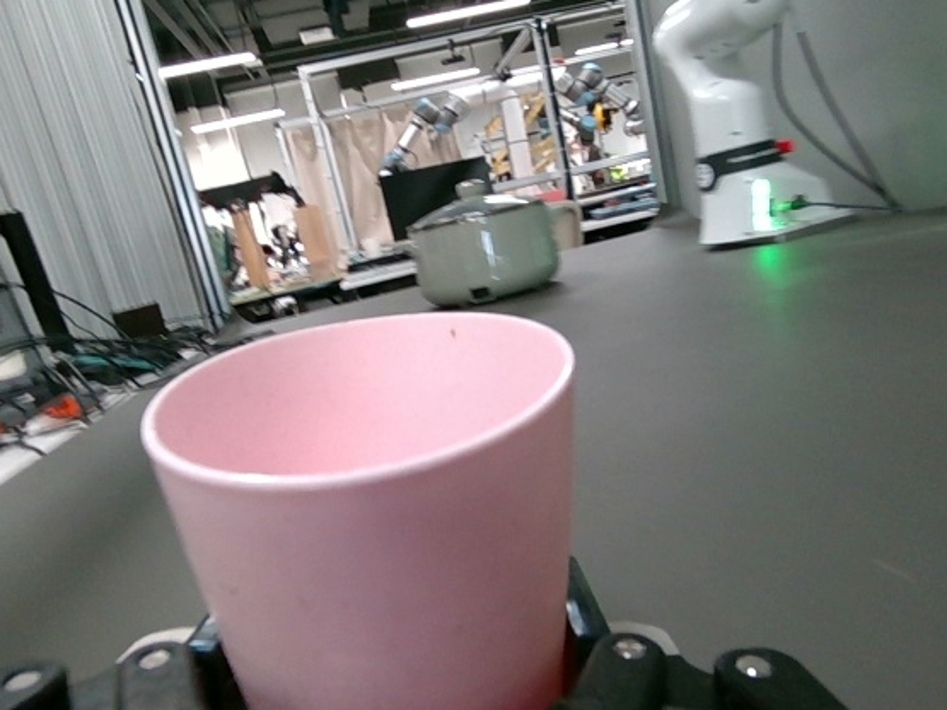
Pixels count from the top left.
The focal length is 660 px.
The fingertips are 5.0 centimeters off the table.
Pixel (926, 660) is 0.0 centimeters above the table.
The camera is 14.3 centimeters above the table.
